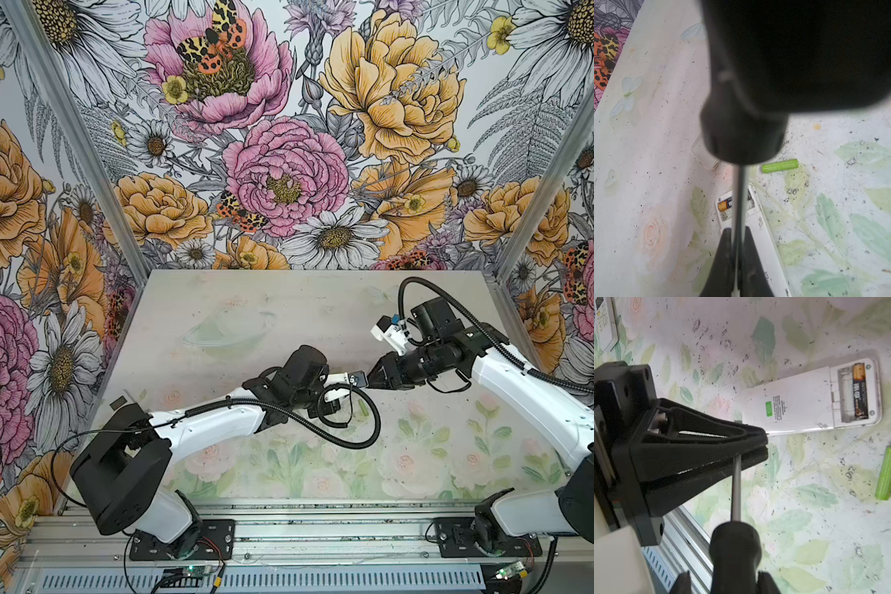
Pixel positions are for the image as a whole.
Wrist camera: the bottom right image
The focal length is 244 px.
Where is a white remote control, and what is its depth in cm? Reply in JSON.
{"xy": [795, 405], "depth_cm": 24.2}
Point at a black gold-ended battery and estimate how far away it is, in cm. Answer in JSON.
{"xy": [858, 391], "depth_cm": 20.7}
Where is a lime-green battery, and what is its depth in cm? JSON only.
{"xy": [887, 474], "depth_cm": 20.1}
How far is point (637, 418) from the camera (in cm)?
14.9
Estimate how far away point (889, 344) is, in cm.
20.4
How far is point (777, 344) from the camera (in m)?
0.27
